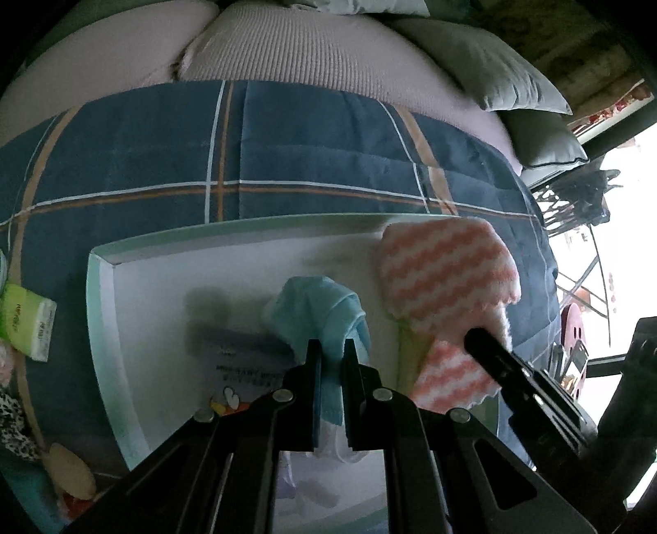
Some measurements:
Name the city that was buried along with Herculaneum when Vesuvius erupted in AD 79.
Pompeii
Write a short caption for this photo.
A robot gripper reaches over a tray of soft items on a bed.
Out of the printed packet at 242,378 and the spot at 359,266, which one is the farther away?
The spot at 359,266
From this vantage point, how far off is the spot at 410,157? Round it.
0.24 m
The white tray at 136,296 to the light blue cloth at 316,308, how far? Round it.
0.12 m
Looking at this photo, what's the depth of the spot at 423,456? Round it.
0.05 m
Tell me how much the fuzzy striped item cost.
The photo can't show its price.
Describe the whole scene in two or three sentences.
A white tray with a pale green rim sits on a bed with a dark blue plaid cover, and black gripper parts reach over it from the bottom of the view. The tray holds a light blue cloth, a fuzzy pink and cream striped item and a few other things. Pillows line the top of the bed, and more small items lie to the left of the tray.
